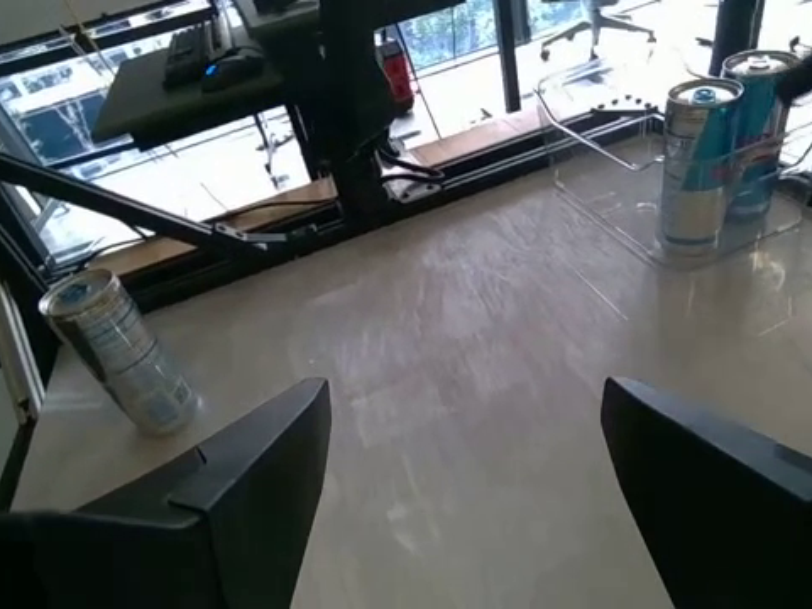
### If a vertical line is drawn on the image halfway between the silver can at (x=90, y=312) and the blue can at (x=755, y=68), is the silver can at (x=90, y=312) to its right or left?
left

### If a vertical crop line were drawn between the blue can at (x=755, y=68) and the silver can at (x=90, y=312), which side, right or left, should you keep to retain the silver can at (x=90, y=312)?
left

